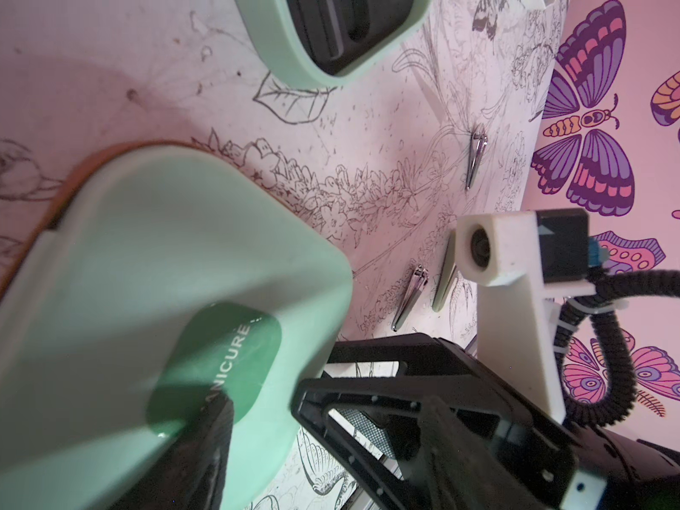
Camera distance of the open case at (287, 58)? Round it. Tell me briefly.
Maybe 10 cm.
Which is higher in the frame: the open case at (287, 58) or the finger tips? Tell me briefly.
In the frame, the open case at (287, 58) appears higher than the finger tips.
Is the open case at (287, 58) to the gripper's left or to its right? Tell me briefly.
That's left.
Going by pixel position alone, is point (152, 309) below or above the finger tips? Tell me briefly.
Point (152, 309) appears above the finger tips in the picture.
